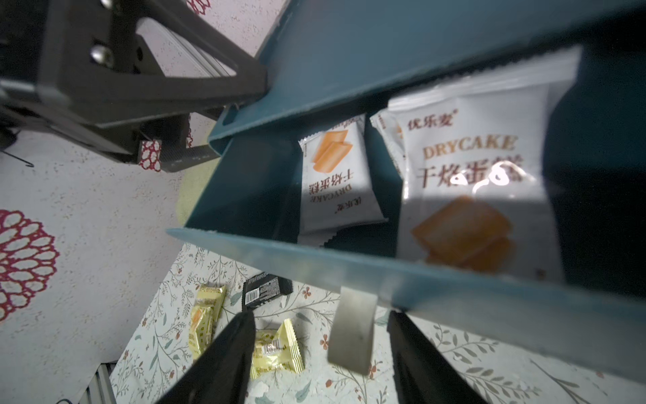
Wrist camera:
Looking at the image, does the white packet seen at (x=339, y=204) sit to the right of the end effector? Answer in JSON. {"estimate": true}
i need the depth for the white packet seen at (x=339, y=204)
Use mm. Answer in JSON. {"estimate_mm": 129}
Where is the white packet seen at (x=339, y=204) vertically relative to where my hand is pointing, in the wrist camera image (mm)? Answer in JSON. Positive means down. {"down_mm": -27}
